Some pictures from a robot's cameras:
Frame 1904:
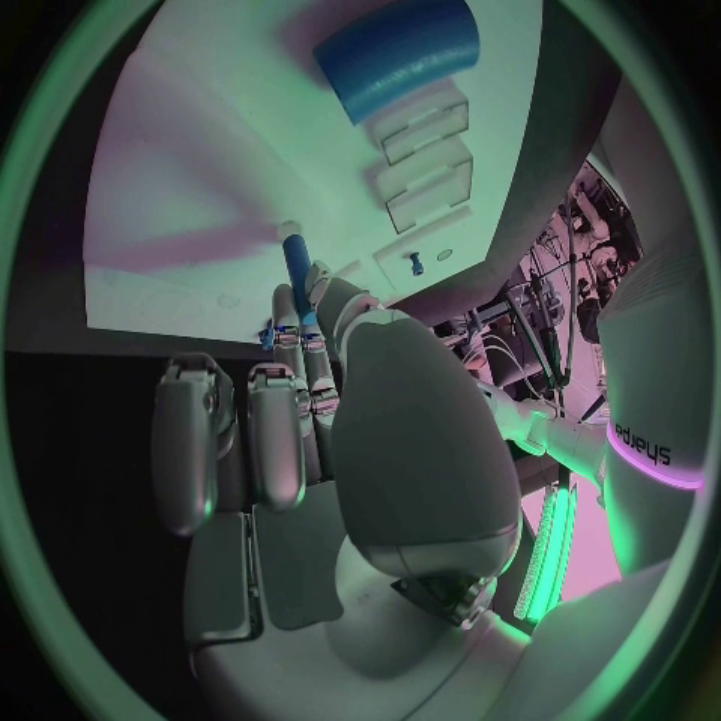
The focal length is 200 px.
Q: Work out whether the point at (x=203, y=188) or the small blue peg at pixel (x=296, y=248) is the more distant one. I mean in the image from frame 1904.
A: The small blue peg at pixel (x=296, y=248)
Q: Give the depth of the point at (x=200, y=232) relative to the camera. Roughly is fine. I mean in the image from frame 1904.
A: 4 inches
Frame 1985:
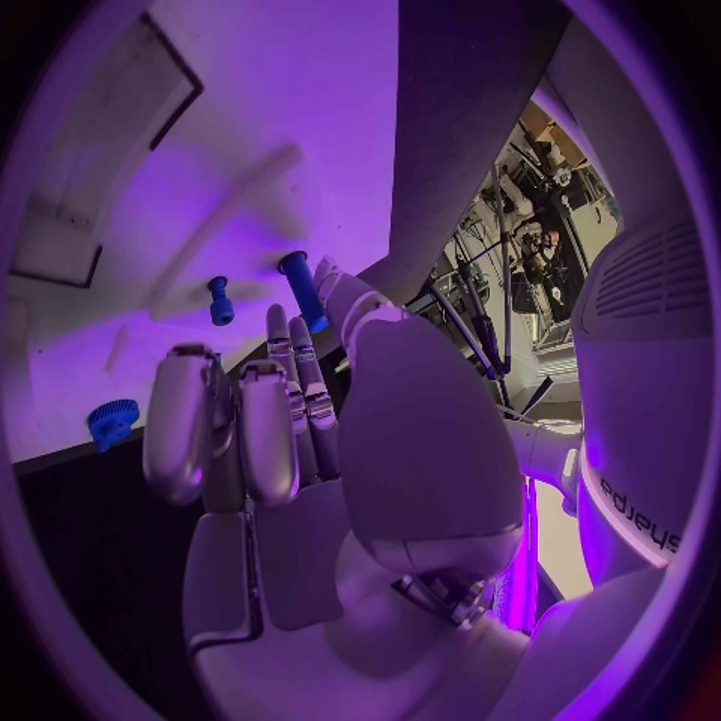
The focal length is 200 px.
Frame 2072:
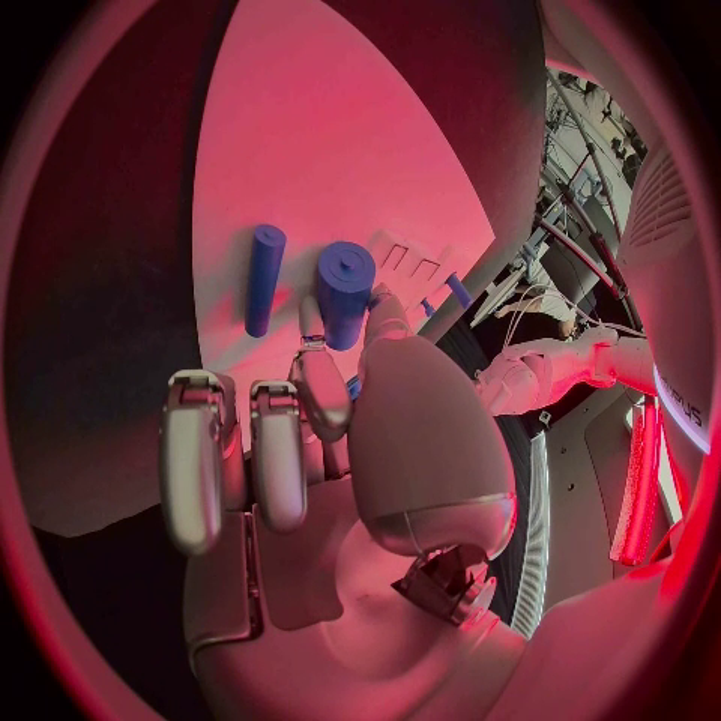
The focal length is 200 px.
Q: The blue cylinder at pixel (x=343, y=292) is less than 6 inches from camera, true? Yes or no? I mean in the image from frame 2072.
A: Yes
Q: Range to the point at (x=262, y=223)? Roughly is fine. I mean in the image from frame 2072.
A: 3 inches
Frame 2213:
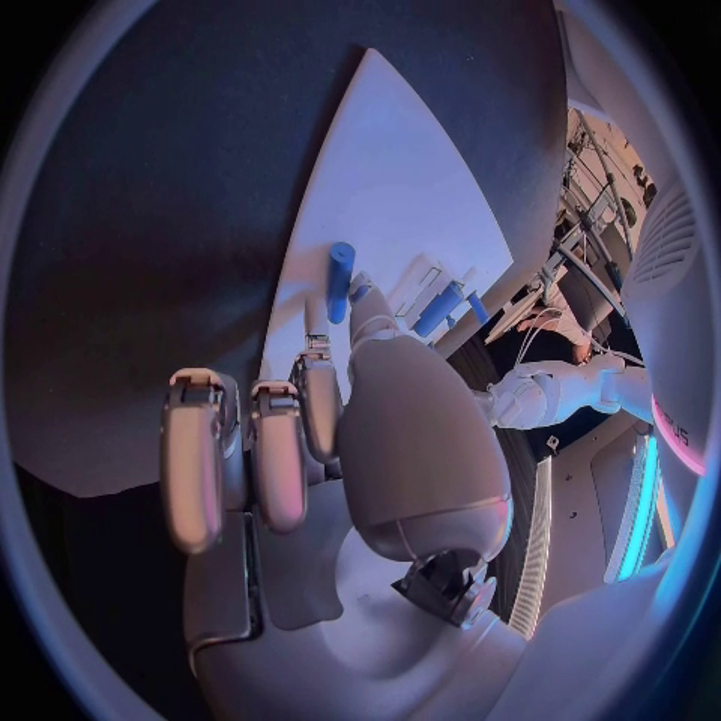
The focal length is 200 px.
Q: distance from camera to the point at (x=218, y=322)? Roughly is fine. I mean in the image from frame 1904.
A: 8 inches
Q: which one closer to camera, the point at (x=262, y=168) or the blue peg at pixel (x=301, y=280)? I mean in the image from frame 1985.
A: The point at (x=262, y=168)
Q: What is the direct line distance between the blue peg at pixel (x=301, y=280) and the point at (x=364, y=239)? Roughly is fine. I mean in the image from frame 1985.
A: 3 inches
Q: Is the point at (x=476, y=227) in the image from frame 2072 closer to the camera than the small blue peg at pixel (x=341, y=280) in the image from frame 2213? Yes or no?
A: No
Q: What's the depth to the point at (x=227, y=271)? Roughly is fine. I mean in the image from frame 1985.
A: 4 inches
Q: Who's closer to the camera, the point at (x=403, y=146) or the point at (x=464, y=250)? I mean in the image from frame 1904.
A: The point at (x=403, y=146)
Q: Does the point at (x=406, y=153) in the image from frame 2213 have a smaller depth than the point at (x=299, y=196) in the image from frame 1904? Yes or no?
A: Yes
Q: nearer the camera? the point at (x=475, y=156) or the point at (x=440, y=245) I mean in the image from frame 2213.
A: The point at (x=475, y=156)
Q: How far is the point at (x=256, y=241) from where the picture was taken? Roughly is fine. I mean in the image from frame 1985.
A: 4 inches
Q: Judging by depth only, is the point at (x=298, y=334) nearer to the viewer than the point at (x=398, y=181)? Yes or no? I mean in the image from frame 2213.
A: No
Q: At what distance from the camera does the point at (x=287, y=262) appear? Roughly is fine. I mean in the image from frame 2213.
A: 4 inches
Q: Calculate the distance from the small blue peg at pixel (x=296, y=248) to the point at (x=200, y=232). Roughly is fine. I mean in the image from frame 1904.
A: 3 inches
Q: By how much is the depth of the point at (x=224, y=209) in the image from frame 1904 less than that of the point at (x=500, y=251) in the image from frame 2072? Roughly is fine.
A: 11 inches
